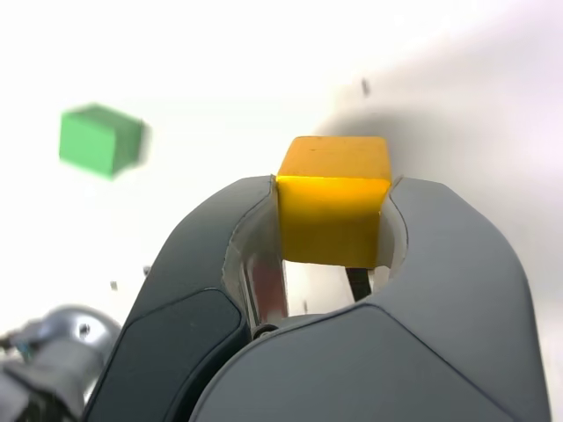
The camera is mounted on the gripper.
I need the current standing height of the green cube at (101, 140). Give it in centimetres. about 4.0cm
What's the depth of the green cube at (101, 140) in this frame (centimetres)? about 23.8cm
